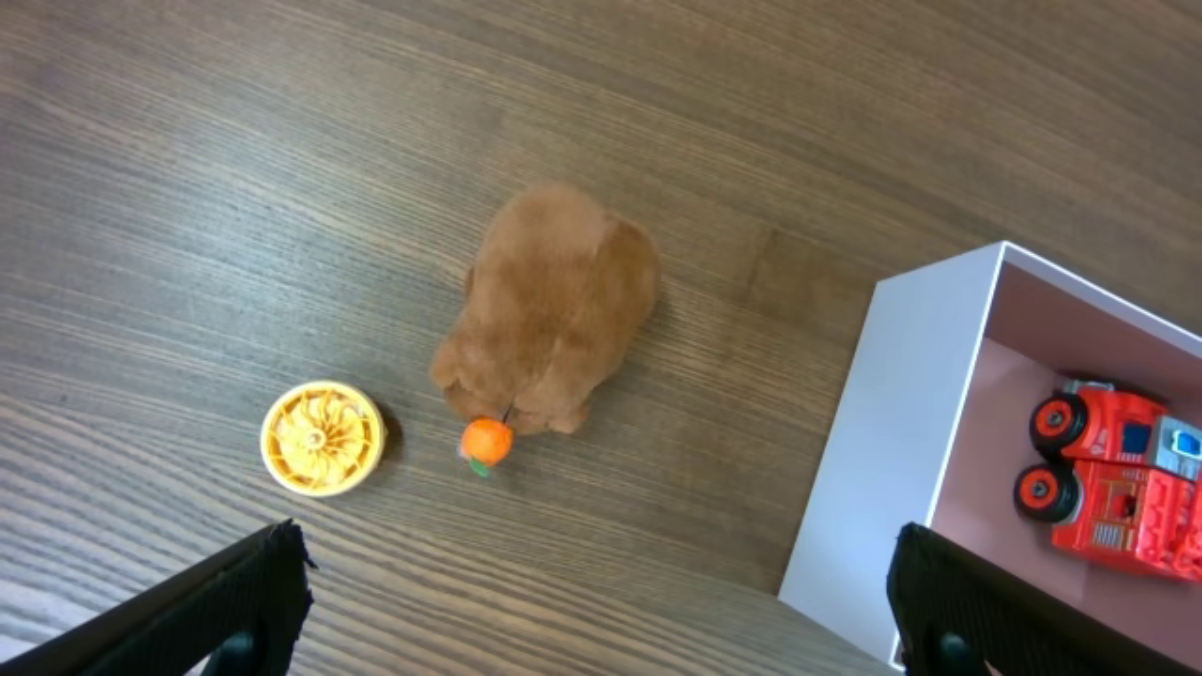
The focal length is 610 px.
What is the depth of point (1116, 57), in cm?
41.8
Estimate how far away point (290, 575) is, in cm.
9.1
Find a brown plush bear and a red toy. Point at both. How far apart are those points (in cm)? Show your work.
Brown plush bear: pixel (566, 271), depth ≈ 23.3 cm
Red toy: pixel (1112, 489), depth ≈ 31.5 cm
Offset across the image ≈ 29.9 cm
Depth offset = 31.5 − 23.3 = 8.2 cm
Distance = √(offset across the image² + depth offset²) = √(29.9² + 8.2²) = 31.0 cm
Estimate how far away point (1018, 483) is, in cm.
35.6
